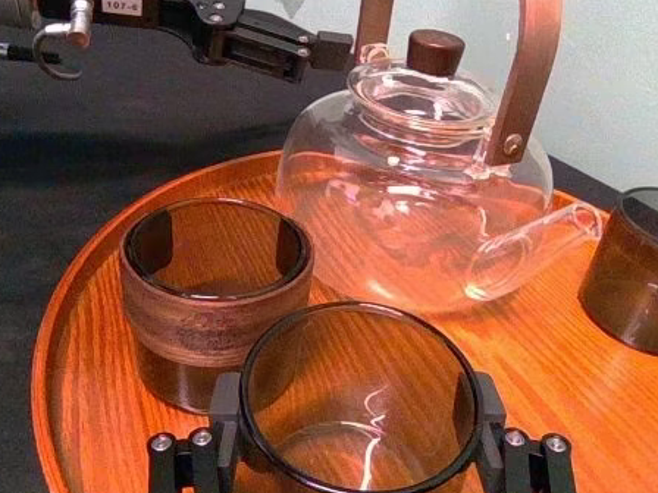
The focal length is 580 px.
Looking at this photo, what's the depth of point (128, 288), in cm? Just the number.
20.4
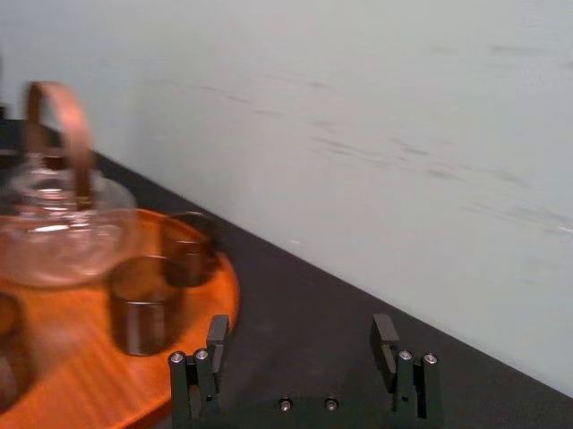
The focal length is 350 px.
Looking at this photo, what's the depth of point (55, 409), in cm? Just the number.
24.6
